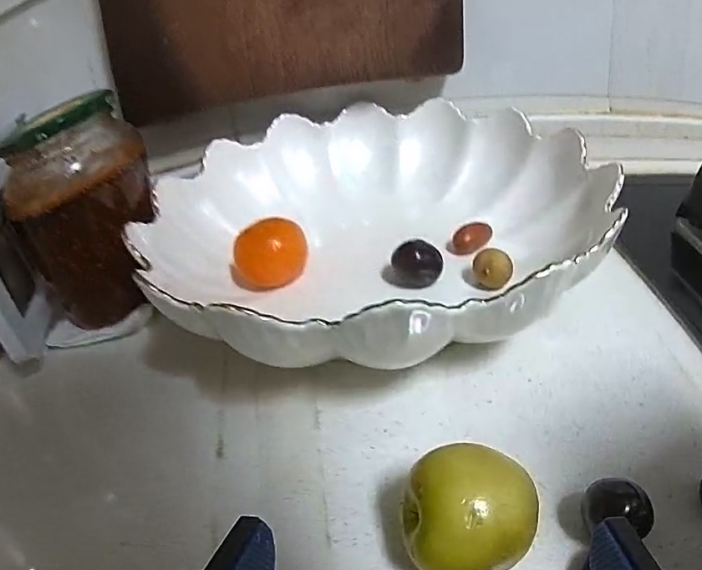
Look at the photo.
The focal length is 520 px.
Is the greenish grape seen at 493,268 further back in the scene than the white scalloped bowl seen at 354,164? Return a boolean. false
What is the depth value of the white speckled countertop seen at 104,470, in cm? about 22.9 centimetres
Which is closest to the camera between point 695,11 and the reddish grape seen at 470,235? the reddish grape seen at 470,235
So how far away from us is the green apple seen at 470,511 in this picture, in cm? about 13.9 centimetres
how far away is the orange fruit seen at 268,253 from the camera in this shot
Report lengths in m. about 0.299 metres
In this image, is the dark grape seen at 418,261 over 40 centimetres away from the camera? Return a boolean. false
